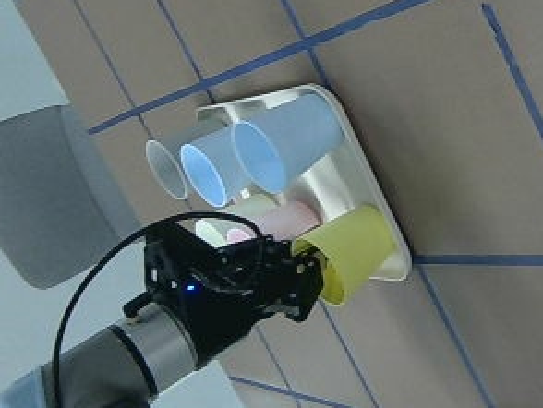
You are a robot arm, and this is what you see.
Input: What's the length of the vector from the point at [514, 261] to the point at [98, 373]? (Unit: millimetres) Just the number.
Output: 352
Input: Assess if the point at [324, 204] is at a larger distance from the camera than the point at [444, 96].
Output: Yes
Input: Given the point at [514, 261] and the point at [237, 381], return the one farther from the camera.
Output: point at [237, 381]
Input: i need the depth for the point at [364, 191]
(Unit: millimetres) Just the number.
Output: 851
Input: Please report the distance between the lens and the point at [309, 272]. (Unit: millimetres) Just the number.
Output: 799
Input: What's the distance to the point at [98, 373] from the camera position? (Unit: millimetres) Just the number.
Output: 719
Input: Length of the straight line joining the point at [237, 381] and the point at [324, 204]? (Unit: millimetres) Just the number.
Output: 649
